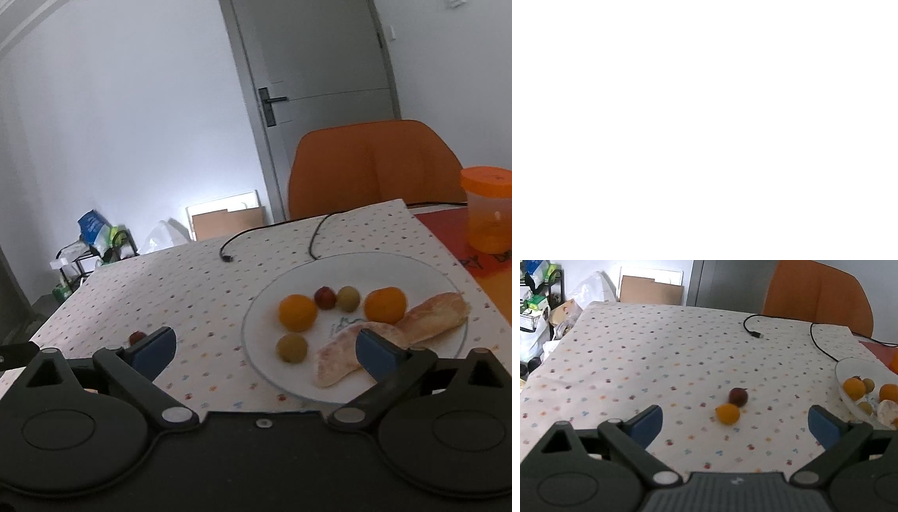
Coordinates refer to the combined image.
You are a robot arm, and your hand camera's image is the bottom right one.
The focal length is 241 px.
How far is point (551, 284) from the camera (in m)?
1.246
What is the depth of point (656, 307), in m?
0.514
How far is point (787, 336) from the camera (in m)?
0.529
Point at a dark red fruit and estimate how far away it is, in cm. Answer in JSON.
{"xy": [738, 396], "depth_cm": 30.2}
